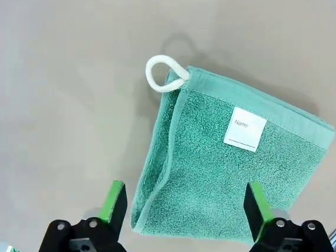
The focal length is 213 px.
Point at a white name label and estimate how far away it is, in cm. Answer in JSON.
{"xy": [245, 128], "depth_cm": 17.2}
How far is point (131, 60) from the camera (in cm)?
16.9
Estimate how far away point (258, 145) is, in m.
0.18
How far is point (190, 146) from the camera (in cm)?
17.5
